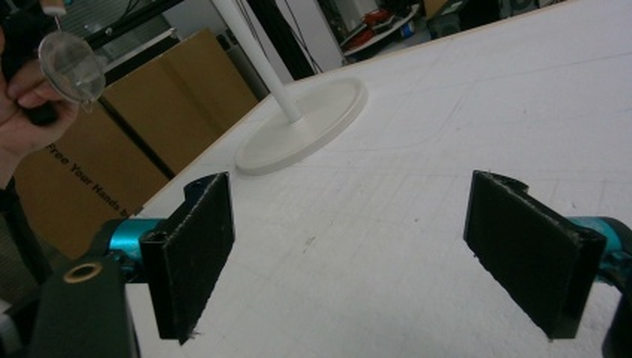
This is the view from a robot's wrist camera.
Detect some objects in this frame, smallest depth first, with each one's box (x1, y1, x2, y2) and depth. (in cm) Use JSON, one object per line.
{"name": "white round stand", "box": [236, 79, 367, 175], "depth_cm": 42.4}
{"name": "brown cardboard box", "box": [15, 106, 168, 258], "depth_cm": 163.2}
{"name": "brown cardboard box", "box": [103, 30, 256, 173], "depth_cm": 191.4}

